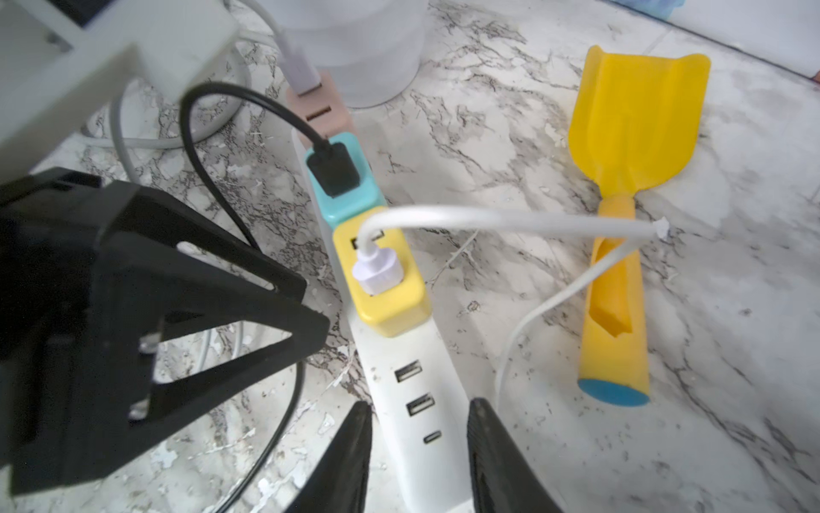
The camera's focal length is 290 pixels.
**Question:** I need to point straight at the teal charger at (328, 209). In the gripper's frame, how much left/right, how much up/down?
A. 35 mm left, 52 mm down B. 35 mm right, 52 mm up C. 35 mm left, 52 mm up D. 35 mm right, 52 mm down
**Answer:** C

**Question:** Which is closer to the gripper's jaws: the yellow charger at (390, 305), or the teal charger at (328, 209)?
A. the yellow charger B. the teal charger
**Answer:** A

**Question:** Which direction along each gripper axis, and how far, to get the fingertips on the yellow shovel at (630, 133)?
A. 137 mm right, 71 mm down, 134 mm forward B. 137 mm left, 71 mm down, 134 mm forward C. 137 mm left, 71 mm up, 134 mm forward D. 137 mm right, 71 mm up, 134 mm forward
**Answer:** D

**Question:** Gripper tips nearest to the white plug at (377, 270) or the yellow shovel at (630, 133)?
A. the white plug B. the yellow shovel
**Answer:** A

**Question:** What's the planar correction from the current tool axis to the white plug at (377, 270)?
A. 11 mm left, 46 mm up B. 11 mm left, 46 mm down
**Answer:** A

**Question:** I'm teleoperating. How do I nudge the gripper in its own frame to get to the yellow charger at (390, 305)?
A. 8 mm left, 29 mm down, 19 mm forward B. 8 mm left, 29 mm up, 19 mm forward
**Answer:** B

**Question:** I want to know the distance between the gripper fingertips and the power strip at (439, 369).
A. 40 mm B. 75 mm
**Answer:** A

